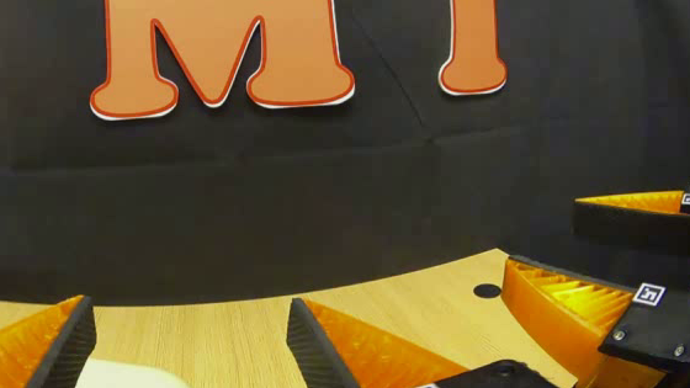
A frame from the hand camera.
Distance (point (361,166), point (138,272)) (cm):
43.7
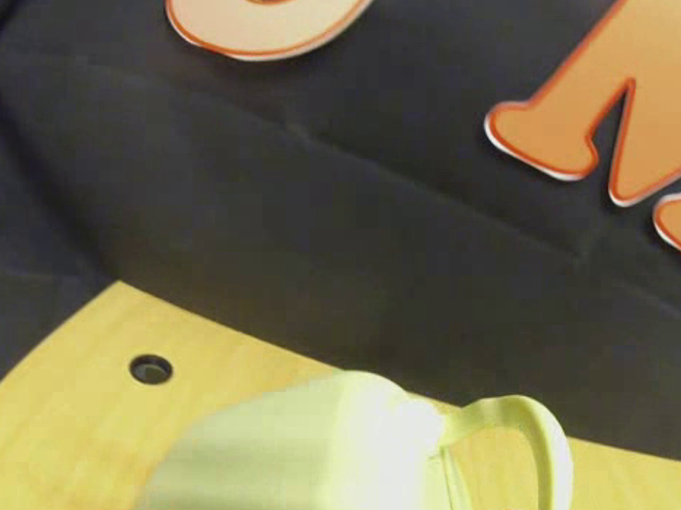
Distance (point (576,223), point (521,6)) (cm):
29.0
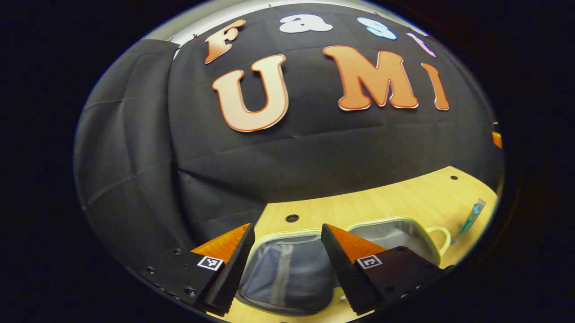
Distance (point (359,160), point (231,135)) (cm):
56.1
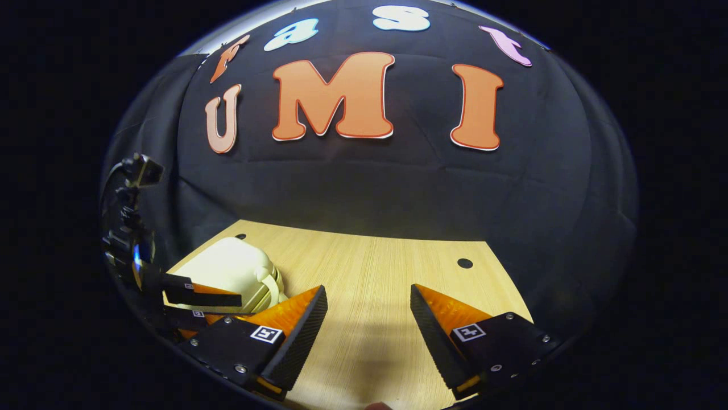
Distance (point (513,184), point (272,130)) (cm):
76.9
